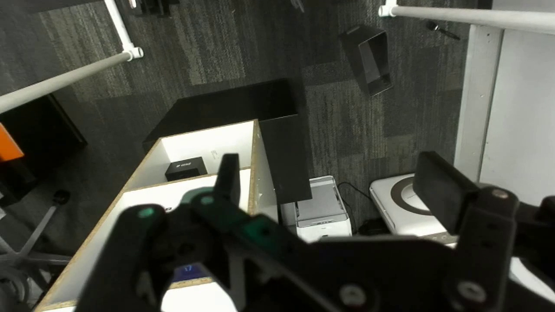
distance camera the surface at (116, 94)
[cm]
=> About 139.4 cm.
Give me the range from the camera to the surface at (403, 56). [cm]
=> About 138.3 cm.
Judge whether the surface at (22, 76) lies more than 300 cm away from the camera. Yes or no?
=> No.
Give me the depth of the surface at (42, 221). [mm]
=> About 1585 mm.
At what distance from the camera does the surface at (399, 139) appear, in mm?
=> About 1554 mm.
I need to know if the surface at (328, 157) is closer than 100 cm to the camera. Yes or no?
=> No.
